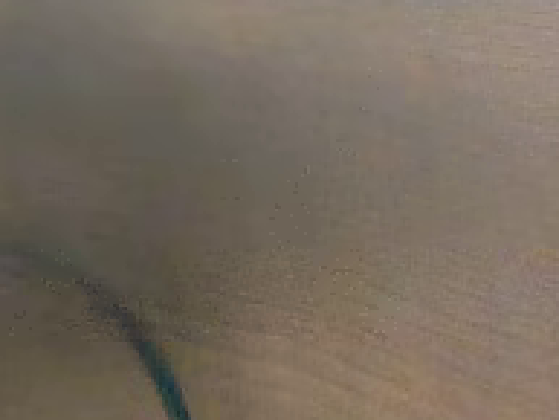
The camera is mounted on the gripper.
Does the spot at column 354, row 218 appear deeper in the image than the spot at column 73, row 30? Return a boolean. false
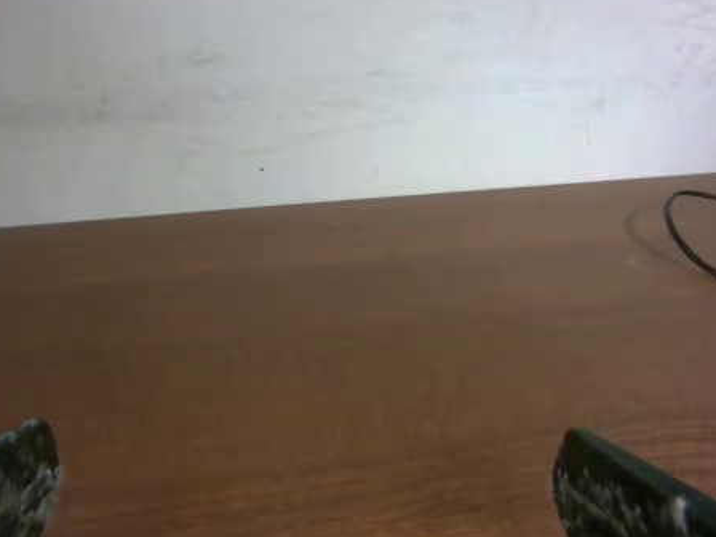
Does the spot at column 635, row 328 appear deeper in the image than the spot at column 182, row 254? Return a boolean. false
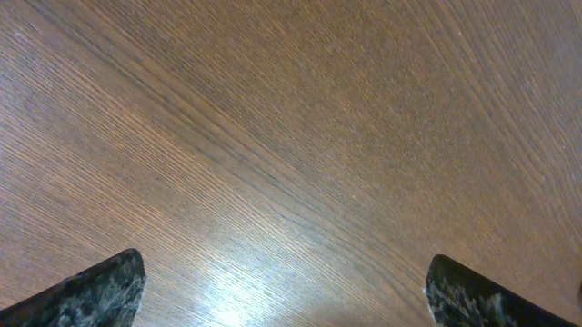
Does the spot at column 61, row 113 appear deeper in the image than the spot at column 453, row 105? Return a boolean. false
